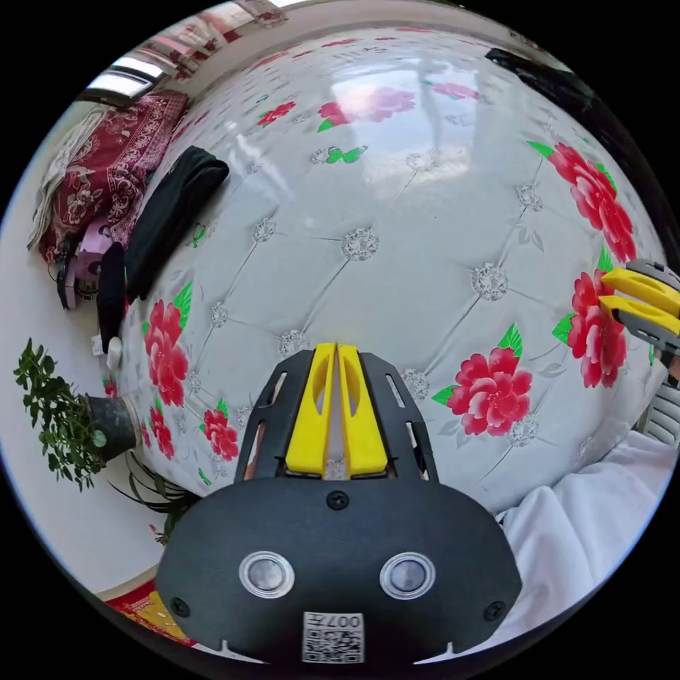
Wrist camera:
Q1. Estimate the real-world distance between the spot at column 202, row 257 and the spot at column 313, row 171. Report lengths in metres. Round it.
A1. It comes to 0.20 metres.

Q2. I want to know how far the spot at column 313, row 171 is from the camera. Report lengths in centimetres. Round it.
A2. About 18 centimetres.

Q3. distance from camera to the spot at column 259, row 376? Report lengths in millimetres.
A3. That's 207 millimetres.

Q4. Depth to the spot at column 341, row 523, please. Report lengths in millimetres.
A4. That's 40 millimetres.

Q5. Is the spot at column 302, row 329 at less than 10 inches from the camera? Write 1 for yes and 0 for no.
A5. 1

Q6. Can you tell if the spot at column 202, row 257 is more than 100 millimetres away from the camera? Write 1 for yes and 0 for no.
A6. 1

